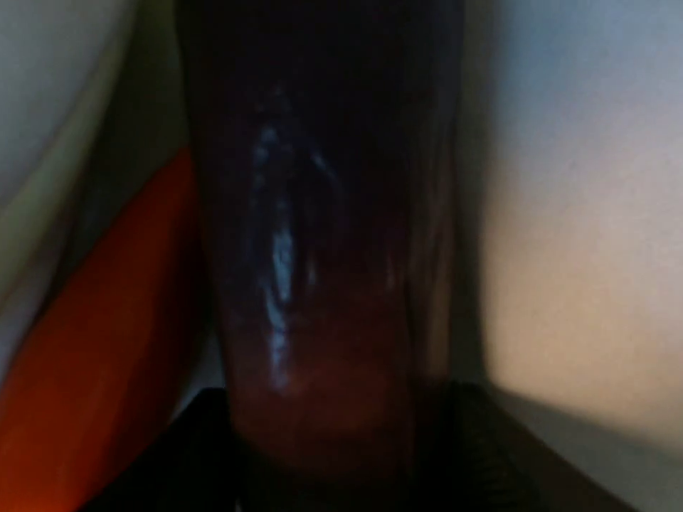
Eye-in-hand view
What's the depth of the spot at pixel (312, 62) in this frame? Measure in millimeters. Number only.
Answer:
77
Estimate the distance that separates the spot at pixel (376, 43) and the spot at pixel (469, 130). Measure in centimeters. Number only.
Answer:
3.4
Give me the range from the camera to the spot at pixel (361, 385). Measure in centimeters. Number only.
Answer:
8.8
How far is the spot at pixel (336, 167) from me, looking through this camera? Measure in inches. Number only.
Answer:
3.1
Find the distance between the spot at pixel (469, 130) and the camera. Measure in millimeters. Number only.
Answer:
106
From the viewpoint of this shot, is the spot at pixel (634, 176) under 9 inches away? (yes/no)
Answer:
Yes
